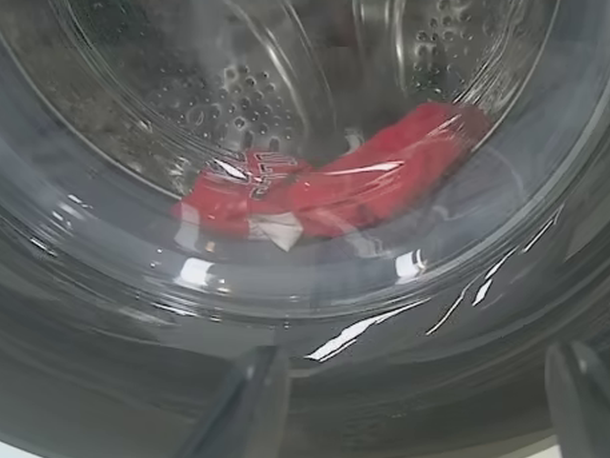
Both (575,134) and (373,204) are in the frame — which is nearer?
(575,134)

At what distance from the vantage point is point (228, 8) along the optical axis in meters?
0.352

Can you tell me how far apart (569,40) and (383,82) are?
0.103 metres

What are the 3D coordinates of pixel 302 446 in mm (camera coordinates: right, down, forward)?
(-1, 115, 336)

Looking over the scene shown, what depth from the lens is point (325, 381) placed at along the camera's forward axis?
329 millimetres

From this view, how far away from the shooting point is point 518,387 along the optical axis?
30.9 cm

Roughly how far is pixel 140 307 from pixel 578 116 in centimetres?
23.5

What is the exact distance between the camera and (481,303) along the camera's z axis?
314mm

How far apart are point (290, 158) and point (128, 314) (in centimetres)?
12.6

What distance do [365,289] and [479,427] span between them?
0.096m

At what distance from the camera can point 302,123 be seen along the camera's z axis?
379 millimetres

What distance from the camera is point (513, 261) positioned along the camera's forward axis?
0.309 m

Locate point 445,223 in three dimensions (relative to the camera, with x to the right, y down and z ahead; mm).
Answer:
(77, -2, 349)

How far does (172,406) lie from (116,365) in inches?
1.34

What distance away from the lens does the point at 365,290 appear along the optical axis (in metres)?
0.350

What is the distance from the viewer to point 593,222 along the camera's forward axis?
286 millimetres

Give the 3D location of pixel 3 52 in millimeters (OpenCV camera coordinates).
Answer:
(-142, -83, 346)

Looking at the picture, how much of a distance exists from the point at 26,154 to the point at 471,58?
22.4 centimetres

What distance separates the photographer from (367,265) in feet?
1.166

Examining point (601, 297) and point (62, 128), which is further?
point (62, 128)

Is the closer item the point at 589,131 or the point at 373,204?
the point at 589,131
